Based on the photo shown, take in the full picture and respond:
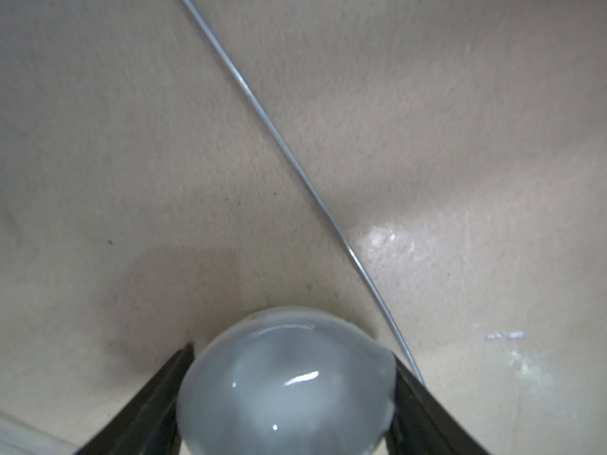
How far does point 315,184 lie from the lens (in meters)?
0.080

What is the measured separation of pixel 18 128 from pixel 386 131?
0.345ft

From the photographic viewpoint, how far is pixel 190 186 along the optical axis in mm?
76

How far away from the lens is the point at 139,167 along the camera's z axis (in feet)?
0.237

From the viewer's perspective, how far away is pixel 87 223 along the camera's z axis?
75 mm

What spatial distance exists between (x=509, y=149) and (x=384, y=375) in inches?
3.00

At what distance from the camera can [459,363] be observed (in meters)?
0.111

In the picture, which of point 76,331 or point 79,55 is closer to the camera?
point 79,55

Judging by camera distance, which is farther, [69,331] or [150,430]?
[69,331]

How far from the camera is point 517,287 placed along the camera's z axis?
0.102 m

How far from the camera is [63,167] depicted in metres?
0.069

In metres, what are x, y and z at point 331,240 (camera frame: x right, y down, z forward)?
(0.009, 0.004, 0.087)

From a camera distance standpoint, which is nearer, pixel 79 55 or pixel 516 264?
pixel 79 55

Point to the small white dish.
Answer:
[282, 397]

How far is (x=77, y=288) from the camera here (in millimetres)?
82

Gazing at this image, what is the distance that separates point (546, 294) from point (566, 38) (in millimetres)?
80

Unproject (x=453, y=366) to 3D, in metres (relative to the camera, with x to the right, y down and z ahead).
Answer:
(0.061, 0.053, 0.111)

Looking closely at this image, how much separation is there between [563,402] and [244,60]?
0.601 feet
